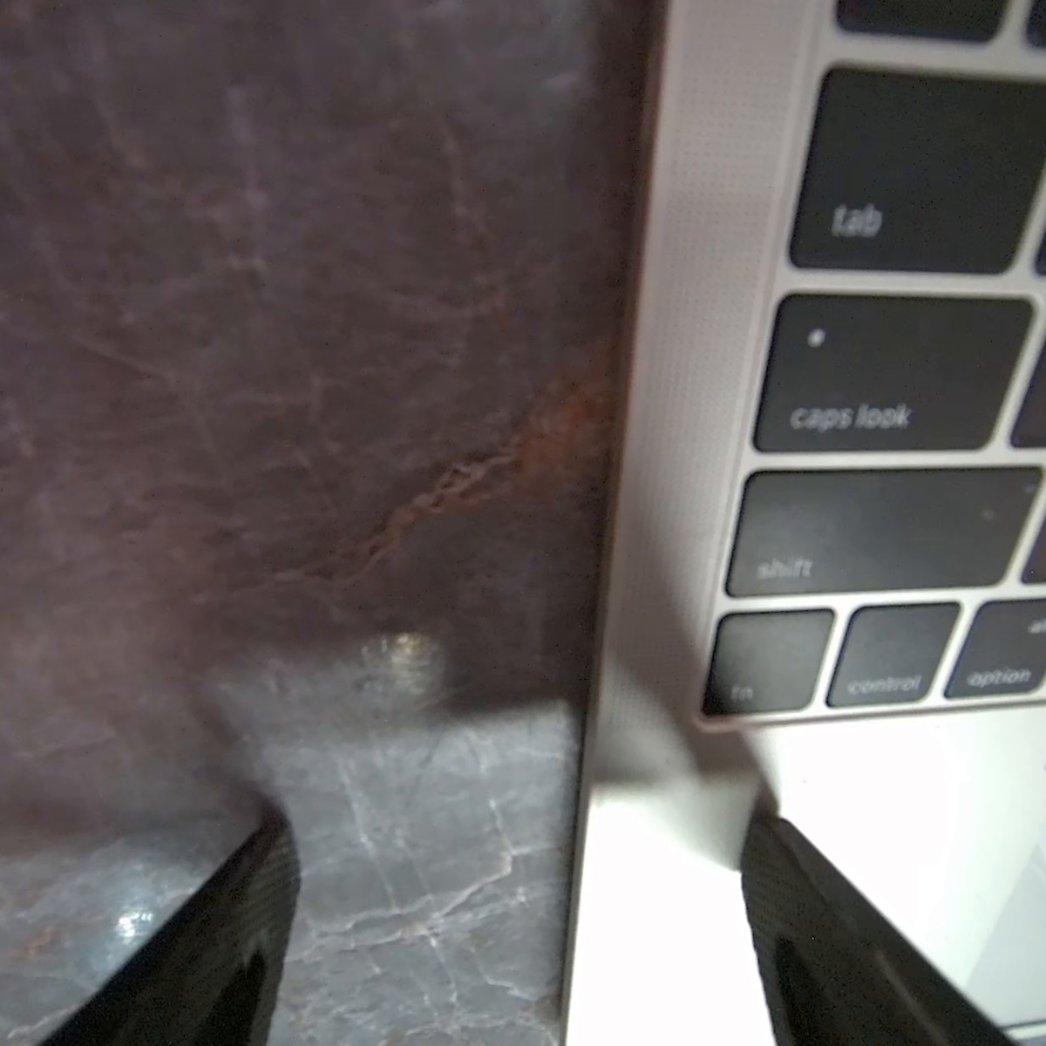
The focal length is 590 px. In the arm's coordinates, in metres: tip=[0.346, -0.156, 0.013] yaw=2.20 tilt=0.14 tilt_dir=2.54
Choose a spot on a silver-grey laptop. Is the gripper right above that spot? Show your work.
Silver-grey laptop: pixel (982, 590)
Where the gripper would land: (517, 822)
Offset right in the image ≈ 0.065 m
Offset up in the image ≈ 0.043 m
Image right, in the arm's axes = (cos(yaw), sin(yaw)) = (cos(2.20), sin(2.20)) = (-0.589, 0.808)
Image up, in the arm's axes = (-sin(yaw), cos(yaw)) = (-0.808, -0.589)
Move = offset right × image right + offset up × image up = 0.065 × (-0.589, 0.808) + 0.043 × (-0.808, -0.589) = (-0.073, 0.027) m
Target = tip + move = (0.346, -0.156) + (-0.073, 0.027) = (0.273, -0.129) m
Length of the move = √((-0.073)² + 0.027²) = 0.078 m
Lined up (within 0.02 m)? 0.078 ≥ 0.02, so no
